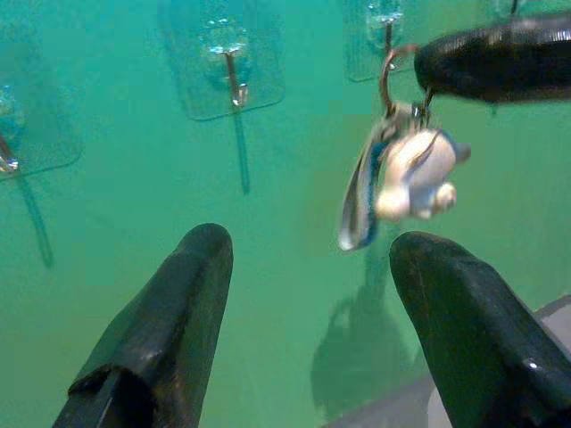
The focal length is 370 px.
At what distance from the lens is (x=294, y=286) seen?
0.237m

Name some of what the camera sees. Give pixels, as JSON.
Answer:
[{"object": "keys", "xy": [401, 174]}]

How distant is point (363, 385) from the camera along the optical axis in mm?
312

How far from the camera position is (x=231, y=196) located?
0.196 m

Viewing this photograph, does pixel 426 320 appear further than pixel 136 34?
No

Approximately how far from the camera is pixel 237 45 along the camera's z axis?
0.168m

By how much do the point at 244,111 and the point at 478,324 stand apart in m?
0.147

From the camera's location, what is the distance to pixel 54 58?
0.470ft

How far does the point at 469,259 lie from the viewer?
76 mm

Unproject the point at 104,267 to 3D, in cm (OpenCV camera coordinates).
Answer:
(-9.4, 2.8, 18.6)

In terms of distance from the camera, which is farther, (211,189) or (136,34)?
(211,189)

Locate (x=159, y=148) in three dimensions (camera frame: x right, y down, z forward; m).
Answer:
(-0.061, -0.031, 0.172)

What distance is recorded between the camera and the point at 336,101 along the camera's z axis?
193 millimetres

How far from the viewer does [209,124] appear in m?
0.176

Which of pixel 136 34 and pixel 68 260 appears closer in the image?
pixel 136 34

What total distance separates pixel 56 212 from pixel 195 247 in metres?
0.121

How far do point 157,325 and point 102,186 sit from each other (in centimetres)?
13.1
